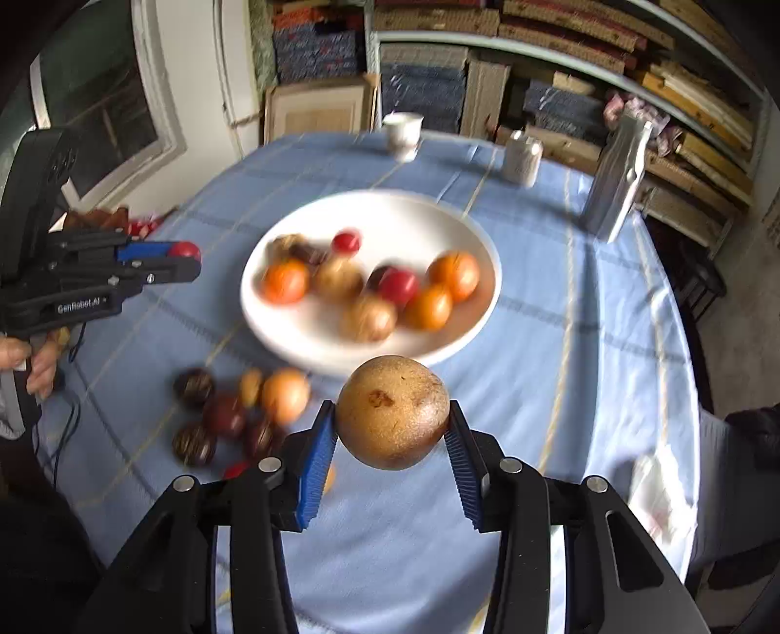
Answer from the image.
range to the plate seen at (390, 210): 35.9cm.
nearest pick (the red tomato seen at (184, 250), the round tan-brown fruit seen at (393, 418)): The round tan-brown fruit.
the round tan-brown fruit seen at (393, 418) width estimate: 4.0cm.
